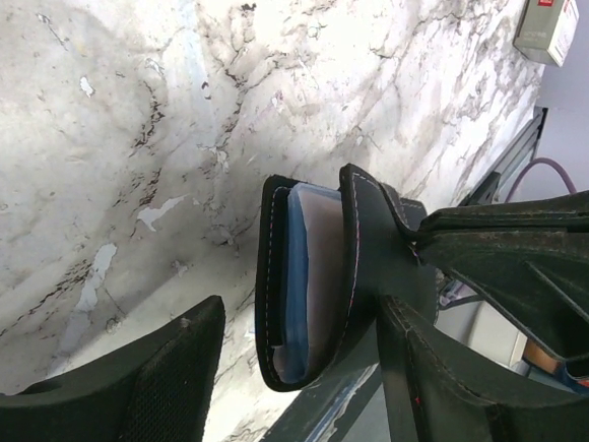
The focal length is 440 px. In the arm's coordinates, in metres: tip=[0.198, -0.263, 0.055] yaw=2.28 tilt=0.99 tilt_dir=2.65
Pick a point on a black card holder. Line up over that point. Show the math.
Black card holder: pixel (384, 268)
Going straight down, the gripper lands at: (299, 304)
Offset right in the picture ≈ 0.020 m
Offset up in the picture ≈ 0.011 m
Picture right, in the arm's axes = (cos(yaw), sin(yaw)) = (cos(2.28), sin(2.28)) = (-0.651, 0.759)
Picture up, in the arm's axes = (-sin(yaw), cos(yaw)) = (-0.759, -0.651)
Move = offset right · picture right + offset up · picture up = 0.020 · (-0.651, 0.759) + 0.011 · (-0.759, -0.651) = (-0.021, 0.008) m
Target = tip + move = (0.198, -0.263) + (-0.021, 0.008) = (0.177, -0.255) m
Distance to move = √((-0.021)² + 0.008²) = 0.022 m
Lined up to begin with (within 0.02 m)? 0.022 ≥ 0.02, so no
